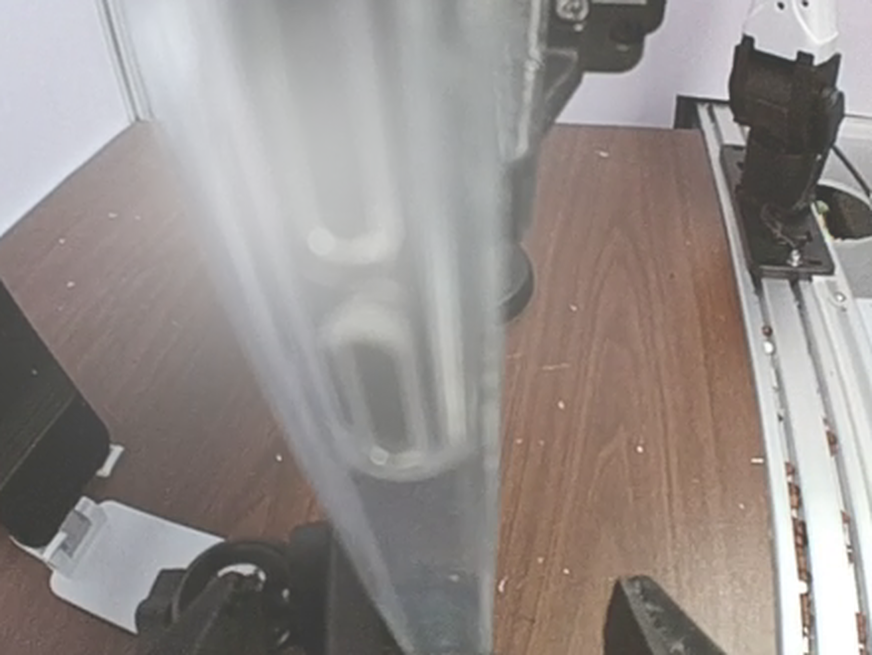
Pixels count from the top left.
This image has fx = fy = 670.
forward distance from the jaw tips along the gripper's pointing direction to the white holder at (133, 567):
13.8 centimetres
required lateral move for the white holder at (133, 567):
left
